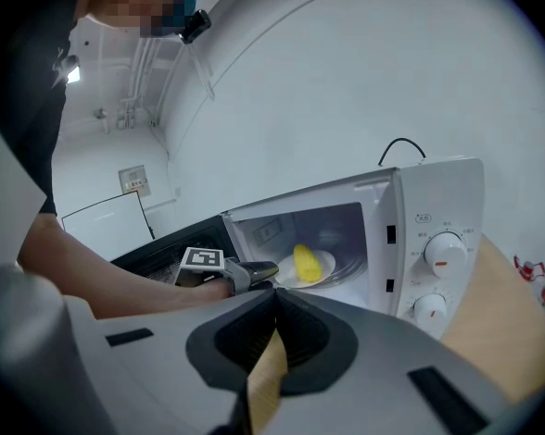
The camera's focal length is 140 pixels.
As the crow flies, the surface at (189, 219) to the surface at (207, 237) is 204 cm.
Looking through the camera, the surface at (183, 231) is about 25 cm away.
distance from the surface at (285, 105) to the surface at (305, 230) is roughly 65 cm
